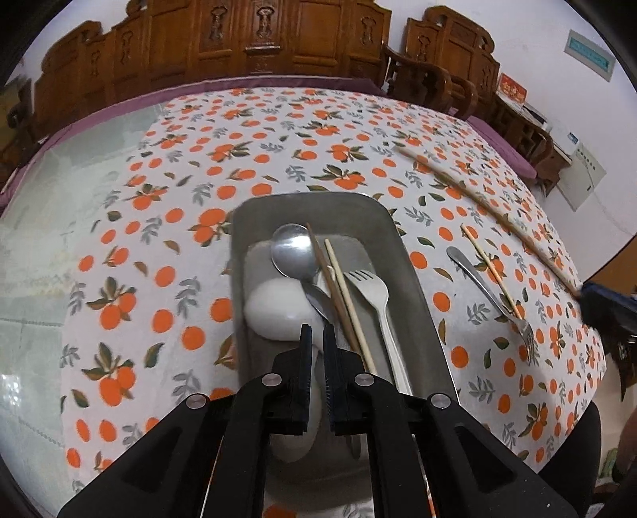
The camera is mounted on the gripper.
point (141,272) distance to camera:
7.4 in
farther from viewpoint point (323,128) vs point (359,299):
point (323,128)
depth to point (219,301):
7.3 in
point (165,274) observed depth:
7.5 in
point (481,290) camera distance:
9.1 in
